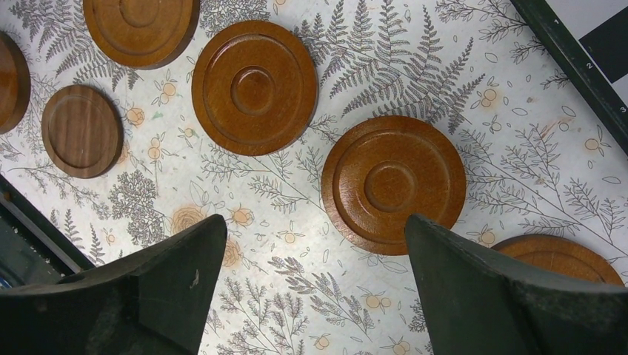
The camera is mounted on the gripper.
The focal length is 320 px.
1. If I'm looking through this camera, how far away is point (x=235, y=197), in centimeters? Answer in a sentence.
The distance from the camera to point (x=235, y=197) is 28.8 cm.
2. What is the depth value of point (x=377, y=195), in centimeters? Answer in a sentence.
From where the picture was taken, point (x=377, y=195) is about 25.7 cm away.
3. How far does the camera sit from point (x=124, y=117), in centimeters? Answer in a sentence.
The depth of point (x=124, y=117) is 30.3 cm.
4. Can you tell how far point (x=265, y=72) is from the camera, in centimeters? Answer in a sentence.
The distance between the lens and point (x=265, y=72) is 26.3 cm.
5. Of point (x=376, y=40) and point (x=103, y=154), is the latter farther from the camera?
yes
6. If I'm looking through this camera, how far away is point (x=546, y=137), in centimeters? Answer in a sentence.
Point (x=546, y=137) sits 23.3 cm from the camera.
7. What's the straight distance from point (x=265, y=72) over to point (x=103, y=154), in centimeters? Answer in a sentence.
The real-world distance between point (x=265, y=72) and point (x=103, y=154) is approximately 18.0 cm.
